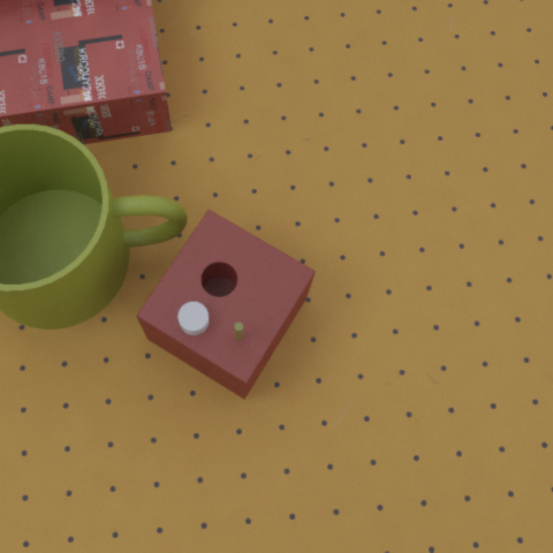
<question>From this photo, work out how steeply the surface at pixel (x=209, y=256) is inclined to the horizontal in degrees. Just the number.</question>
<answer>1</answer>
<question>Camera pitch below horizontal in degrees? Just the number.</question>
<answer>73</answer>
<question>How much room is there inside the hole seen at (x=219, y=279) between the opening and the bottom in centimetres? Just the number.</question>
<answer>2.6</answer>
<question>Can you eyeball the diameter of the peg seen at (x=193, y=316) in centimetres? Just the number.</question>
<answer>1.5</answer>
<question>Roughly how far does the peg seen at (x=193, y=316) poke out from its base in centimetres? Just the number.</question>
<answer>0.9</answer>
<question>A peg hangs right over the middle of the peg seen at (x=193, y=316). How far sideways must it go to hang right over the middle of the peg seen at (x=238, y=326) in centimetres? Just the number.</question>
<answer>2.4</answer>
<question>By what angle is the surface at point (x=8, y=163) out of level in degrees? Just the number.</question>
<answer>90</answer>
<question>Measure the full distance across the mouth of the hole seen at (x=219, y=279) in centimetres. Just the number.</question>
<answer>1.9</answer>
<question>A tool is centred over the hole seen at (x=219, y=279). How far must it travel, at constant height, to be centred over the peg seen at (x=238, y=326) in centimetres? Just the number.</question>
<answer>3.1</answer>
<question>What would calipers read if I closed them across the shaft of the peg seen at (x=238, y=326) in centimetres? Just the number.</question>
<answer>0.4</answer>
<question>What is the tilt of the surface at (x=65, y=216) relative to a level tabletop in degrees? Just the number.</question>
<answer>0</answer>
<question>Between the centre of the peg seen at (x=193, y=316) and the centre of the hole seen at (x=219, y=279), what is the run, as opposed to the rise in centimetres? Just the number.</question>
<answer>2.5</answer>
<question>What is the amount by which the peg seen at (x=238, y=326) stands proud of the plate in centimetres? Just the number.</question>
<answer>2.1</answer>
